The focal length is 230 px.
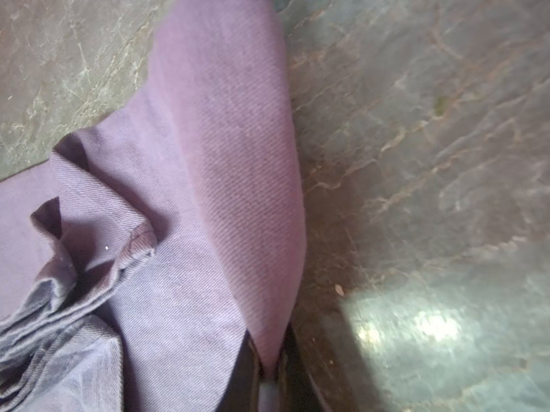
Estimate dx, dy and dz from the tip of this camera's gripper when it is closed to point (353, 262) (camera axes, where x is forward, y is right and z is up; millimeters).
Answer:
(32, 47, 20)

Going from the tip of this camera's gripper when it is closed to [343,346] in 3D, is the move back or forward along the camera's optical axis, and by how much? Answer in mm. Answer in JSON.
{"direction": "forward", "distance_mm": 37}

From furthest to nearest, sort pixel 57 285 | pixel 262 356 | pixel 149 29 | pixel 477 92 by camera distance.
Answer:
1. pixel 149 29
2. pixel 57 285
3. pixel 477 92
4. pixel 262 356

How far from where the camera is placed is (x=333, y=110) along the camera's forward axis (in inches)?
4.88

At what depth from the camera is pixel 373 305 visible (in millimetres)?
126

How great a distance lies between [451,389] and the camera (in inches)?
4.68

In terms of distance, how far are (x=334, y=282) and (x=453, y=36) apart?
123 millimetres

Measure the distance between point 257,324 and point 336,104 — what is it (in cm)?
10.6

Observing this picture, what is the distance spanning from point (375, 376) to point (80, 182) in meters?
0.201

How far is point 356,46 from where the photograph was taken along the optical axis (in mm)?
118

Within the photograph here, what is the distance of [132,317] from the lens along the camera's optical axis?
0.493ft

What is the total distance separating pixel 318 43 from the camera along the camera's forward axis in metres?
0.124

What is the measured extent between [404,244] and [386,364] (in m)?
0.061

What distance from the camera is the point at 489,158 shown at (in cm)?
10.7

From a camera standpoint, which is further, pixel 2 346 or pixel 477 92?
pixel 2 346

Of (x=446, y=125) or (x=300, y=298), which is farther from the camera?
(x=300, y=298)

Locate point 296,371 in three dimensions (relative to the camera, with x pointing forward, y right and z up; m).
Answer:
(0.068, 0.006, -0.044)

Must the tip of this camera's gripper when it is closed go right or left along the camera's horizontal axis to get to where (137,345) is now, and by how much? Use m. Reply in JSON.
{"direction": "left", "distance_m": 0.086}

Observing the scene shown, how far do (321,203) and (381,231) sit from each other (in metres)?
0.033

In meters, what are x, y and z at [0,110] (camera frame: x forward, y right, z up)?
(0.215, -0.272, 0.089)

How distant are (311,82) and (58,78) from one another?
0.705 feet

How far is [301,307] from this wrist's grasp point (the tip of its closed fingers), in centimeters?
4.8

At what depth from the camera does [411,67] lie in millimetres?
112

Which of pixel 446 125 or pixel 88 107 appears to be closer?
pixel 446 125

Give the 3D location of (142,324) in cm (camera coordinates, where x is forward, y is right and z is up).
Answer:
(14.9, -8.6, -7.2)

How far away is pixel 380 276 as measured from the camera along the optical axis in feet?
0.407

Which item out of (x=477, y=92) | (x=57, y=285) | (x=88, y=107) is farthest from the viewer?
(x=88, y=107)
